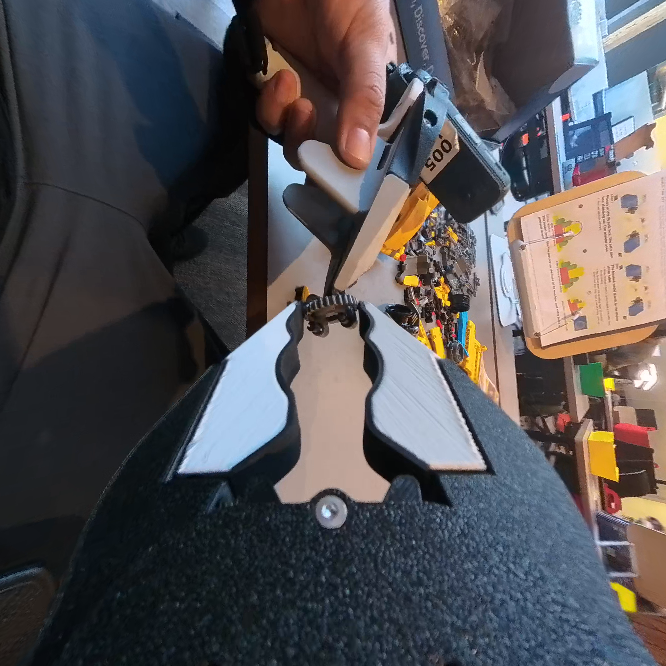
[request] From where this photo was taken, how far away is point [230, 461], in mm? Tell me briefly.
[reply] The distance from the camera to point [230, 461] is 64 mm.
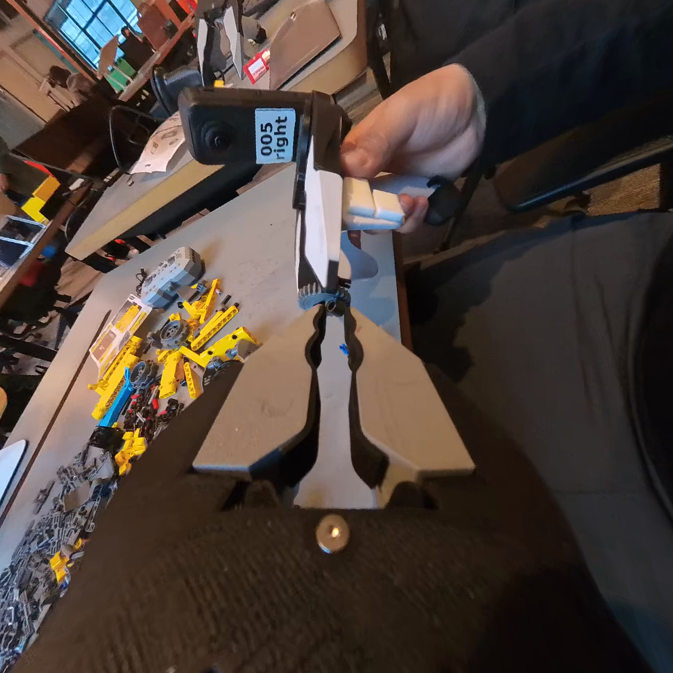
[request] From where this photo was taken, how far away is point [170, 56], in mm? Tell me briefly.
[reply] The distance from the camera to point [170, 56] is 2645 mm.
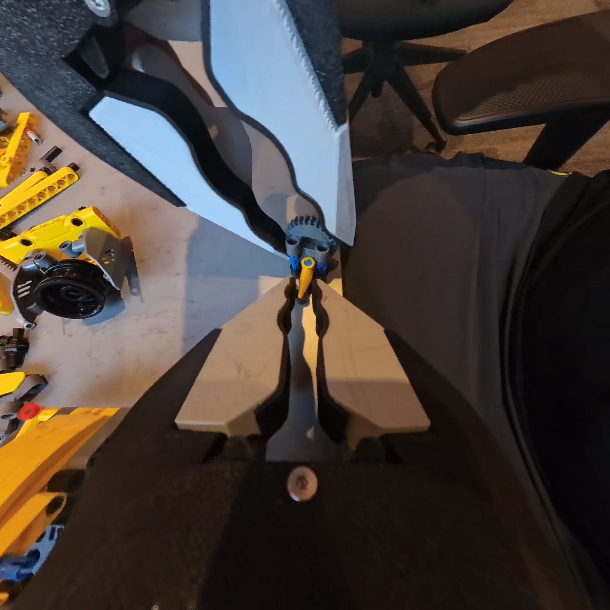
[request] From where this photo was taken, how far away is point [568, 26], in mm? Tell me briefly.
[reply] The distance from the camera to point [568, 26] is 223 mm.
